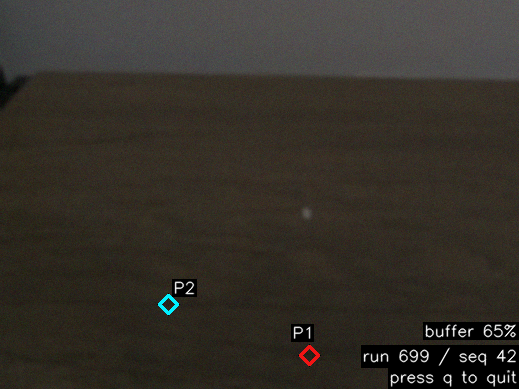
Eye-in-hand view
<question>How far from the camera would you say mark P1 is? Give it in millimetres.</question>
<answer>243 millimetres</answer>
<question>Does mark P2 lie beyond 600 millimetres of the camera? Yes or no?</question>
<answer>no</answer>
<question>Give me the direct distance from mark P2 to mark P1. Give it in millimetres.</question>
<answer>68 millimetres</answer>
